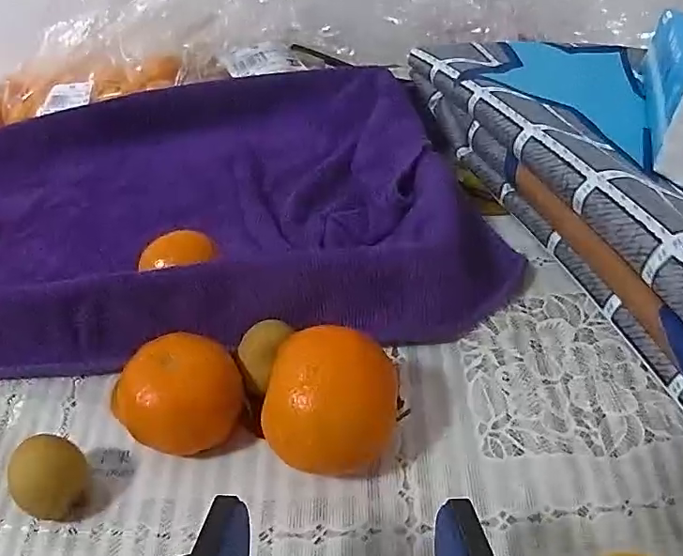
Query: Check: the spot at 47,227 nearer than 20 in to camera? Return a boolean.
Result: True
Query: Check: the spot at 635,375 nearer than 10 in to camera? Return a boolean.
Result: True
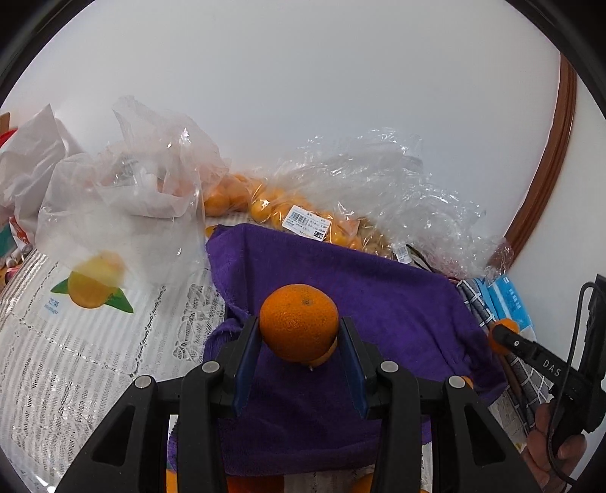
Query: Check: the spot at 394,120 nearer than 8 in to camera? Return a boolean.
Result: False
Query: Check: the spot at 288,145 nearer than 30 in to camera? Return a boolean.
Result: True
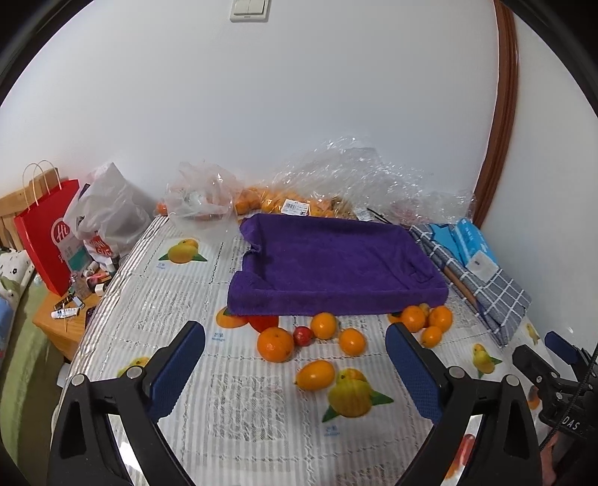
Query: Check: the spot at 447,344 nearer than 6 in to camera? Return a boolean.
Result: False
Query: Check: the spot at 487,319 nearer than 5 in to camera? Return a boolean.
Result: False
